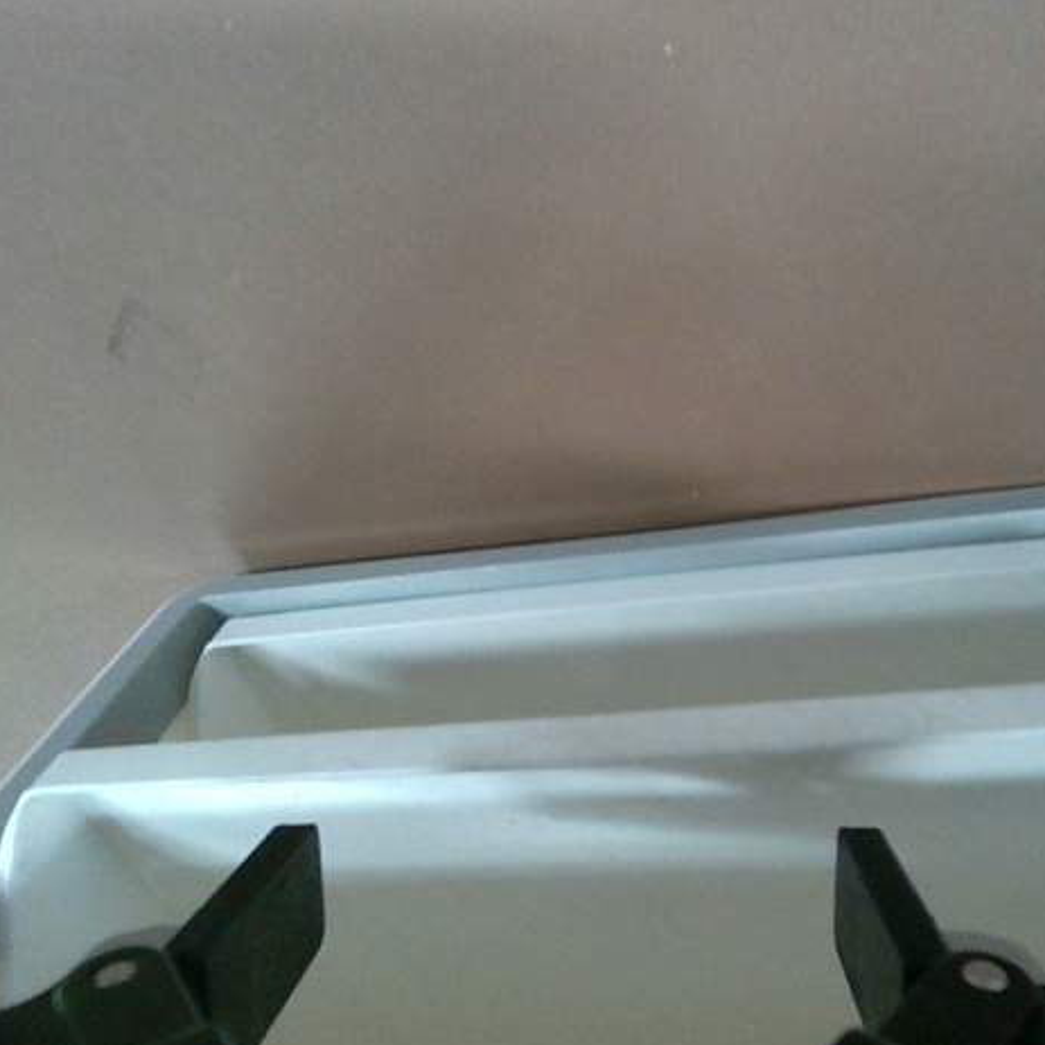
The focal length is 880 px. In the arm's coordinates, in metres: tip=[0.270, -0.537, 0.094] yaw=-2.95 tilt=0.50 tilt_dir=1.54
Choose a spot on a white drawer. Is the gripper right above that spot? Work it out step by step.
White drawer: at (651, 764)
Where the gripper would land: (589, 827)
Offset right in the image ≈ 0.013 m
Offset up in the image ≈ 0.019 m
Image right, in the arm's axes = (cos(yaw), sin(yaw)) = (cos(-2.95), sin(-2.95)) = (-0.982, -0.190)
Image up, in the arm's axes = (-sin(yaw), cos(yaw)) = (0.190, -0.982)
Move = offset right · image right + offset up · image up = 0.013 · (-0.982, -0.190) + 0.019 · (0.190, -0.982) = (-0.009, -0.021) m
Target = tip + move = (0.270, -0.537) + (-0.009, -0.021) = (0.261, -0.558) m
Length of the move = √((-0.009)² + (-0.021)²) = 0.023 m
Lined up (within 0.02 m)? 0.023 ≥ 0.02, so no
